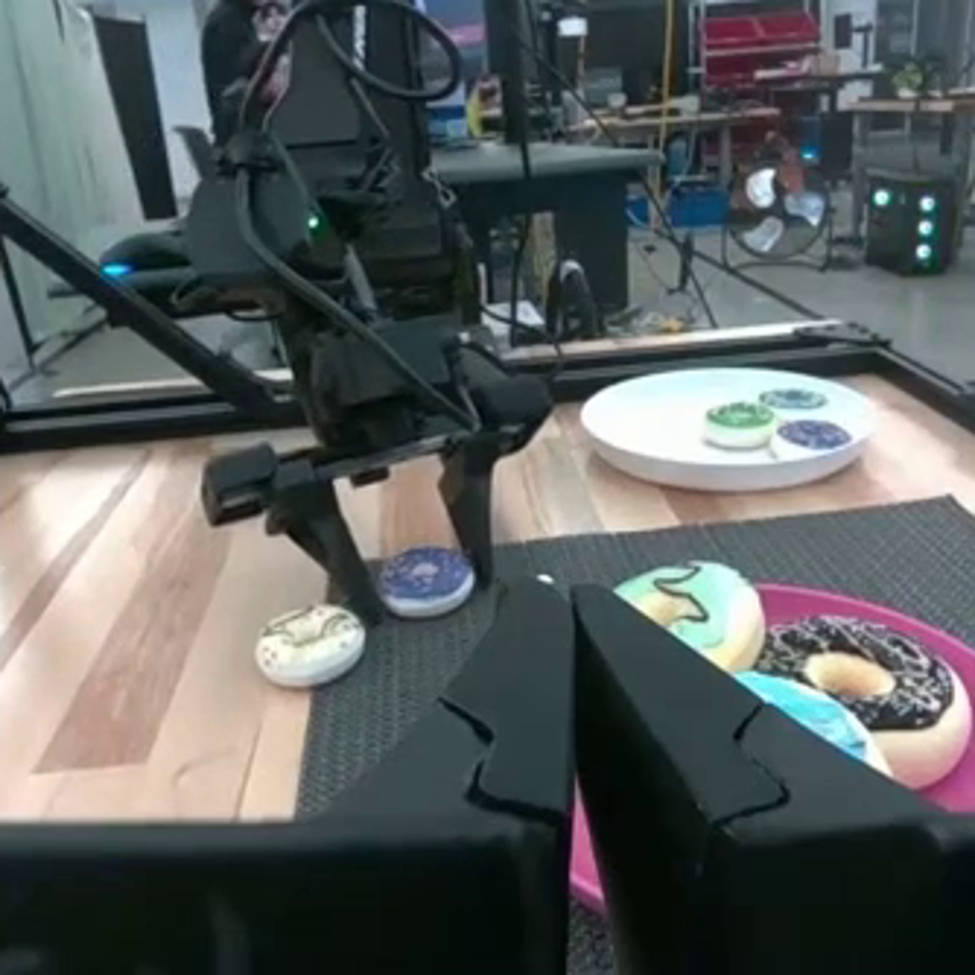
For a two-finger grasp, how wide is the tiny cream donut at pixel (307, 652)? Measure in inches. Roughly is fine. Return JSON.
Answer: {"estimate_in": 2}
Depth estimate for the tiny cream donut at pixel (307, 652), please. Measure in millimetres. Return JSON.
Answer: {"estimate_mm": 422}
